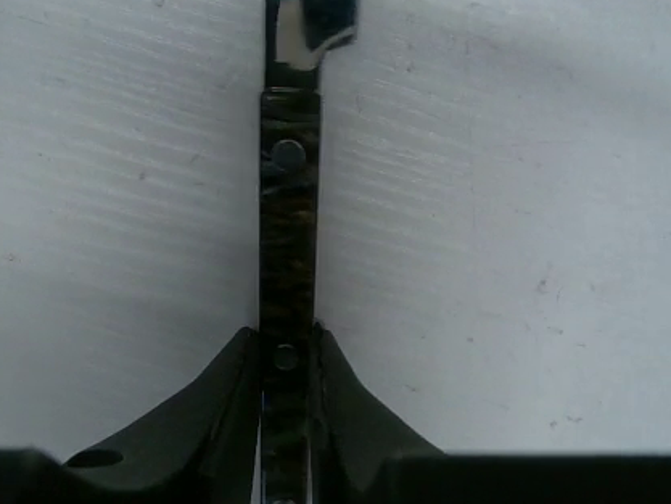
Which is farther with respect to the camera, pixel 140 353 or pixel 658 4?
pixel 140 353

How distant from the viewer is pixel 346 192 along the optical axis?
13.5cm

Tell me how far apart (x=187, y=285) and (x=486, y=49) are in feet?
0.265

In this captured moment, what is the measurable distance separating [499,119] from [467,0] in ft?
0.079

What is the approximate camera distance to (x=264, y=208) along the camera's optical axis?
0.127 m

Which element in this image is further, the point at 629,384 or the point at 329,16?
the point at 629,384

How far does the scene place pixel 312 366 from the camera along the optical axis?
0.125 m

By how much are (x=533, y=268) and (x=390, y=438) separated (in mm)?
75

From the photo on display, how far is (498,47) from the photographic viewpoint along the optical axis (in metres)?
0.126

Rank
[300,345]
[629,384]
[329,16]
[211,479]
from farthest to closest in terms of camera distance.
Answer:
[629,384] > [300,345] > [329,16] > [211,479]

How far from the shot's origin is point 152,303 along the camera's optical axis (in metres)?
0.143

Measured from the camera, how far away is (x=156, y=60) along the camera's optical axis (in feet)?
0.404

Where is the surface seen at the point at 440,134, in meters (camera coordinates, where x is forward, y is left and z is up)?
(0.132, -0.021, 0.024)

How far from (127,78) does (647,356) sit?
0.445ft

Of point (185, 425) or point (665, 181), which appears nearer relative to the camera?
point (185, 425)

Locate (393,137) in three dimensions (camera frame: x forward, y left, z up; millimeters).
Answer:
(132, -12, 23)

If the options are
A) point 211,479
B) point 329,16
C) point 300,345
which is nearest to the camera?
point 211,479

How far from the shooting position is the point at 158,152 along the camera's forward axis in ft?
0.427

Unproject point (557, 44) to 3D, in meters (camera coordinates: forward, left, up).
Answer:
(0.126, -0.043, 0.041)

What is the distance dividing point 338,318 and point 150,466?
0.265 ft

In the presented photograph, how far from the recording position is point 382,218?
13.8 centimetres

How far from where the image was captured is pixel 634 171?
0.137 meters

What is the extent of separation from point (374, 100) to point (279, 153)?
0.073 ft
